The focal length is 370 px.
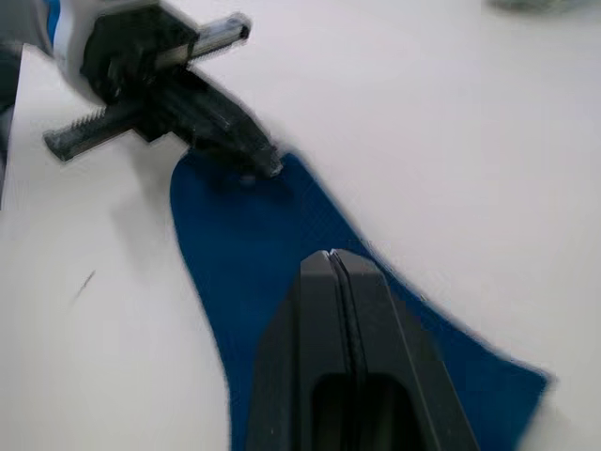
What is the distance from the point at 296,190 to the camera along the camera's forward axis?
0.195m

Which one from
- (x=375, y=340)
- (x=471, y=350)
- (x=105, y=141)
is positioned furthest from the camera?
(x=105, y=141)

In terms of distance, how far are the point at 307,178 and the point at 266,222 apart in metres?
0.038

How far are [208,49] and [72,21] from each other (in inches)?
2.33

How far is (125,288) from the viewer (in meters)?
0.169

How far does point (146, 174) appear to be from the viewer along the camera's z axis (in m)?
0.224

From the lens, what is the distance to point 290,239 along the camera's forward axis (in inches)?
6.80

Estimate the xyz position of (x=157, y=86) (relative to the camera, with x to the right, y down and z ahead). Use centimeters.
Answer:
(-6.9, -6.6, 17.6)

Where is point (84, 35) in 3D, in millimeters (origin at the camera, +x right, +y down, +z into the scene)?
(-98, -85, 164)

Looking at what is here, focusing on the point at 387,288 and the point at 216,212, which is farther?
the point at 216,212

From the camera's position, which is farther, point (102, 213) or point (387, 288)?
point (102, 213)

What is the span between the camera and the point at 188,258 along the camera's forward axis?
17.4 cm

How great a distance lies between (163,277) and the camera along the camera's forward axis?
171mm

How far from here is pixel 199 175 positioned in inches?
8.04

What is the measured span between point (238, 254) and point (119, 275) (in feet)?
0.193

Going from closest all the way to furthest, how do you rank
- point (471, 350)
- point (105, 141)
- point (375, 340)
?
point (375, 340)
point (471, 350)
point (105, 141)

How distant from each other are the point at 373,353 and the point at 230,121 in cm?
13.7

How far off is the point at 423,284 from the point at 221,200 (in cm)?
10.8

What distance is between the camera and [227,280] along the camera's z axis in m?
0.162

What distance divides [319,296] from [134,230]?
15.4 cm

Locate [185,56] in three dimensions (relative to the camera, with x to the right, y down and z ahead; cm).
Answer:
(-5.6, -8.1, 17.6)

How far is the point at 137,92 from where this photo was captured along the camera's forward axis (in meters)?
0.179

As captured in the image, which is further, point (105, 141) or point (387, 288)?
point (105, 141)
